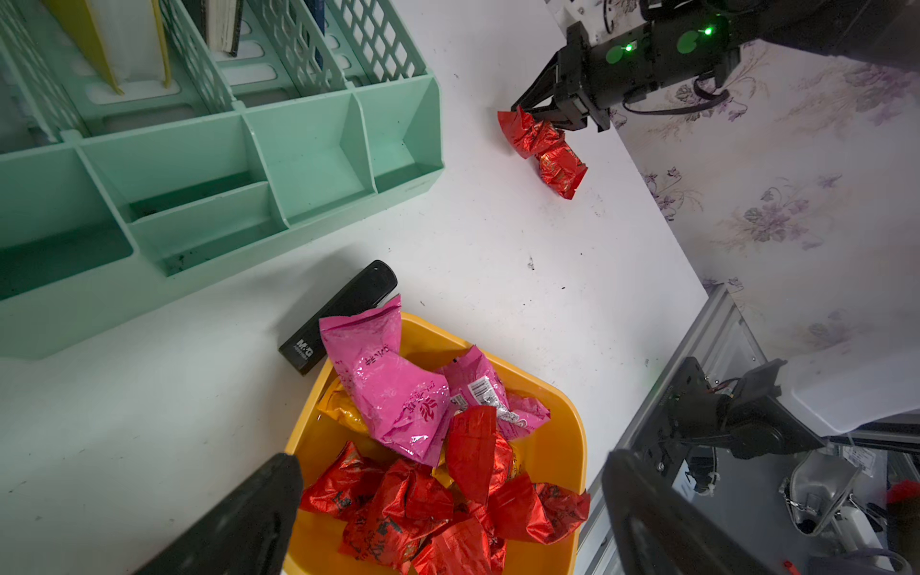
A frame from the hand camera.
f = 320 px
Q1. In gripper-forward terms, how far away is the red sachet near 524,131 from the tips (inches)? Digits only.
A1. 15.0

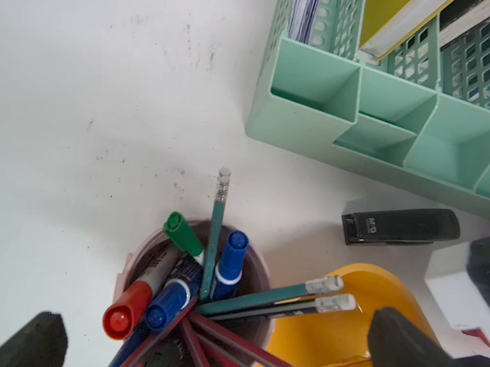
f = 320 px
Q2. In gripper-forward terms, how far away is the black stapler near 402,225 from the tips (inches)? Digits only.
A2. 7.5

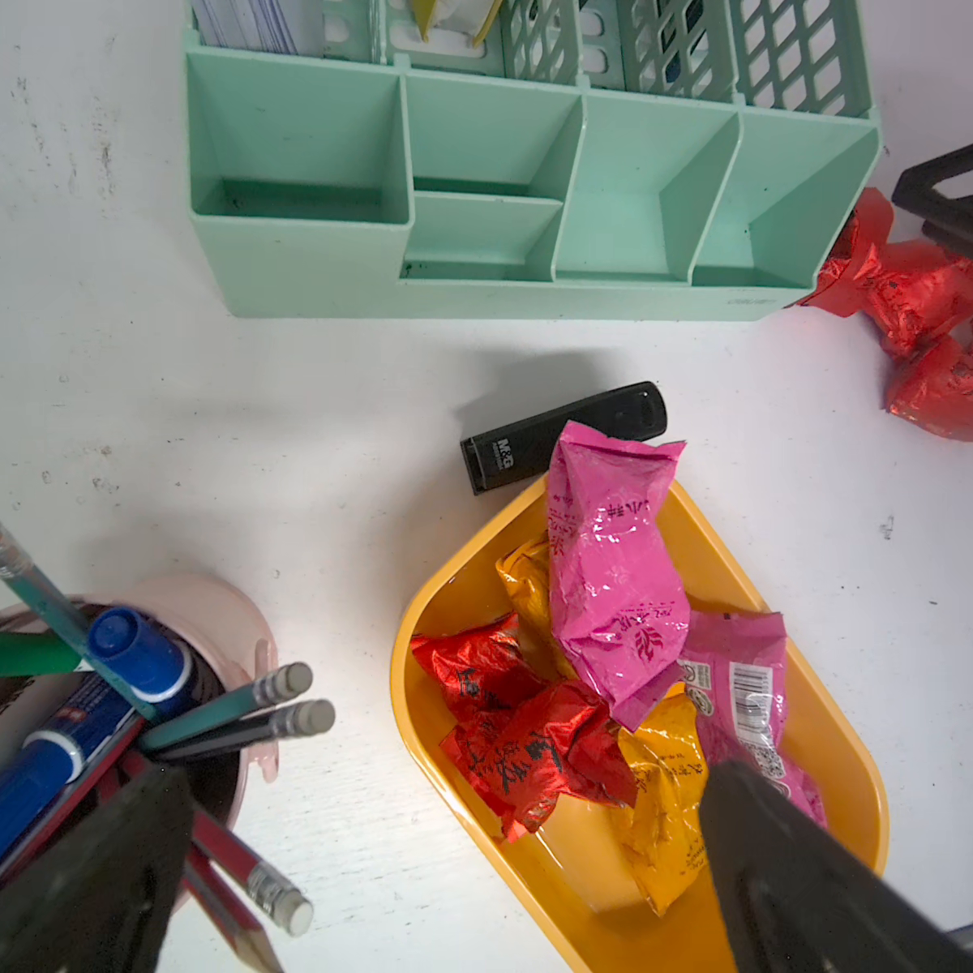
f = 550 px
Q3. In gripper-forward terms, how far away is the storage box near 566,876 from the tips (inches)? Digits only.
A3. 4.2

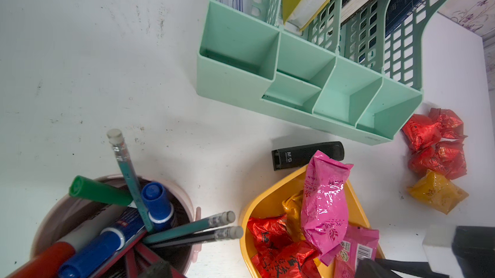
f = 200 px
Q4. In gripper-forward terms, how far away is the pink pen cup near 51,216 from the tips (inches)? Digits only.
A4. 1.3

